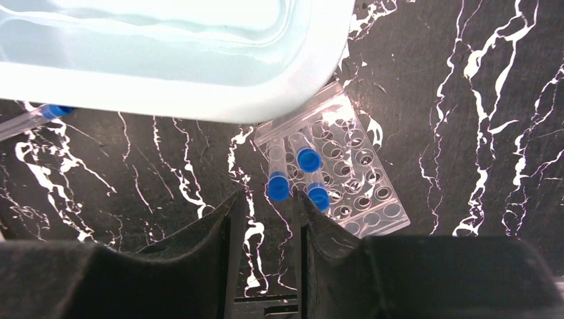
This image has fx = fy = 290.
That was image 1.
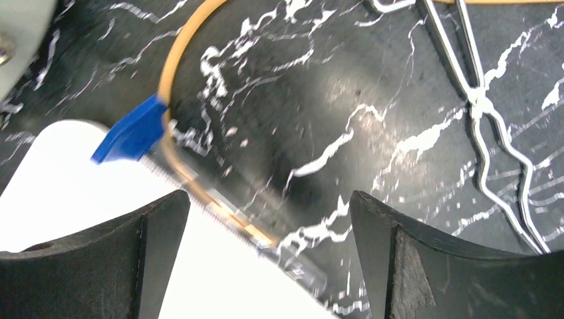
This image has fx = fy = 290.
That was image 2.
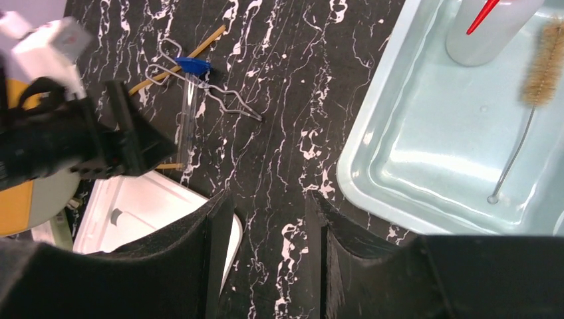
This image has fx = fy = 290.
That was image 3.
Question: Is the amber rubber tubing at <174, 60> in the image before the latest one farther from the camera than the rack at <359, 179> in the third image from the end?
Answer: No

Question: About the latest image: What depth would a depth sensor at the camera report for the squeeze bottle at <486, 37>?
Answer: 27.5 cm

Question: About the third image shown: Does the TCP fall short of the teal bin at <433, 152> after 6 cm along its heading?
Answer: Yes

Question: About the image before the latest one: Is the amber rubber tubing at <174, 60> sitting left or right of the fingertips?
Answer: Left

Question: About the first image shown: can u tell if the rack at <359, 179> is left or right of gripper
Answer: Right

